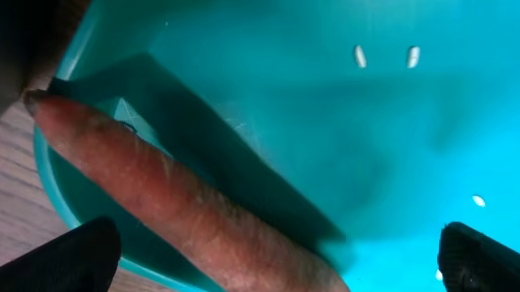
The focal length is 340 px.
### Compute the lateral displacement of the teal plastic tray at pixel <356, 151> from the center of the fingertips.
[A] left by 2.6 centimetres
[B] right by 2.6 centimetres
B

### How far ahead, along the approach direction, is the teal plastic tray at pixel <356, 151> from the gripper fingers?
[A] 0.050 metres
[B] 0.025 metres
B

